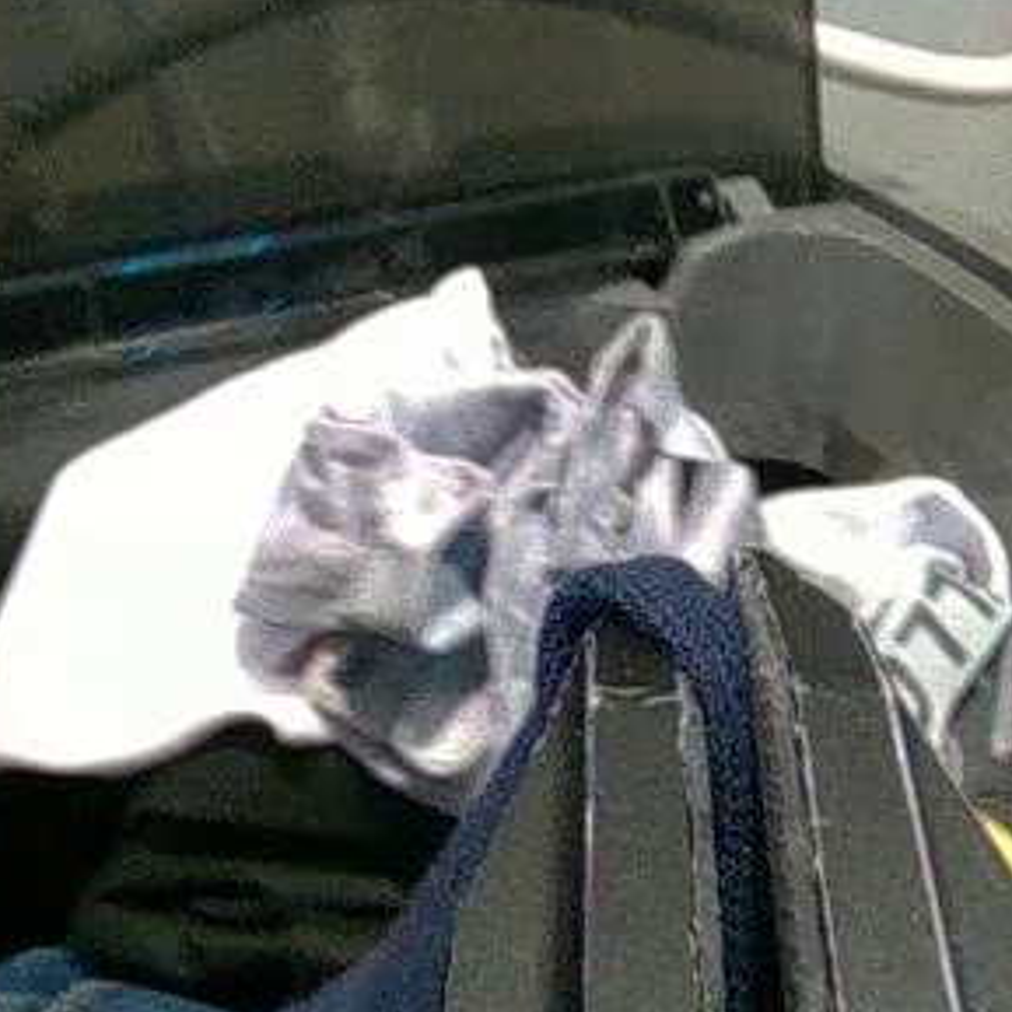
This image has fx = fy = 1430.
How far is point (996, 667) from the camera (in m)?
0.374
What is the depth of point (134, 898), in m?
0.391
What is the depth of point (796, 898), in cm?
7.4
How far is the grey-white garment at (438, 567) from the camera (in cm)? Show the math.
Physical span ≈ 13.9 cm
Edge pixels: (298, 689), (674, 363)
Span in pixels = √((674 − 298)² + (689 − 363)²) = 498 px
Depth = focal length × physical span / span in pixels = 1430 × 13.9 / 498 = 39.9 cm
